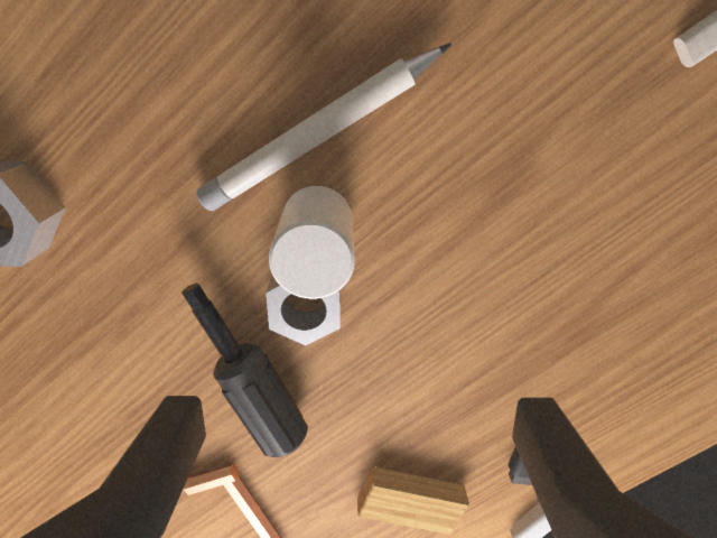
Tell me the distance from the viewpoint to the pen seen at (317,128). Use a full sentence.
The scene depth at the pen seen at (317,128) is 18.4 cm.
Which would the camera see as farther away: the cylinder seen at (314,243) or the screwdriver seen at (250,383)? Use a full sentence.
Of the cylinder seen at (314,243) and the screwdriver seen at (250,383), the camera is farther from the screwdriver.
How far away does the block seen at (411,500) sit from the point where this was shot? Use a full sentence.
Looking through the camera, the block seen at (411,500) is about 27.1 cm away.
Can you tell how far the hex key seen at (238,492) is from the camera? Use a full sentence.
The scene depth at the hex key seen at (238,492) is 27.1 cm.
